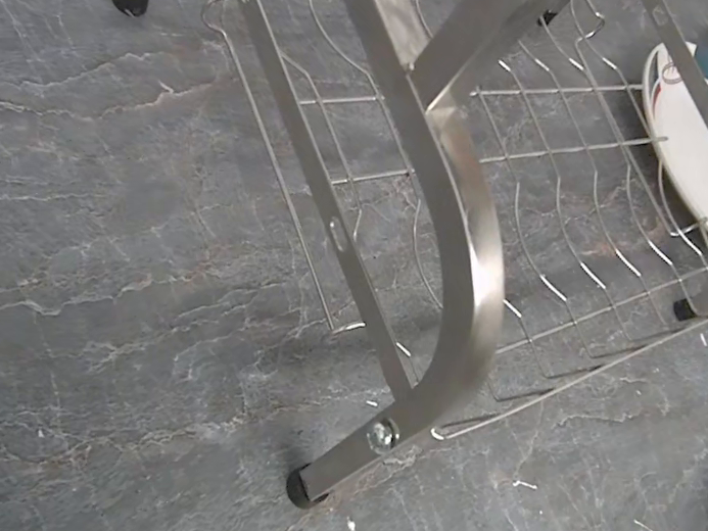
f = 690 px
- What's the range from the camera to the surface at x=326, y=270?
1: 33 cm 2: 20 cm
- 1: 33 cm
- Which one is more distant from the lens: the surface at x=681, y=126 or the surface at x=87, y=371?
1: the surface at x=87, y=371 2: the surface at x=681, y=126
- 2: the surface at x=681, y=126
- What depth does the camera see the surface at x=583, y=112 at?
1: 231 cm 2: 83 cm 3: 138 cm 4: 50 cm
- 4: 50 cm
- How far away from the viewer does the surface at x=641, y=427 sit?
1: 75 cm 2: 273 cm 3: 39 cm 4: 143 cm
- 3: 39 cm
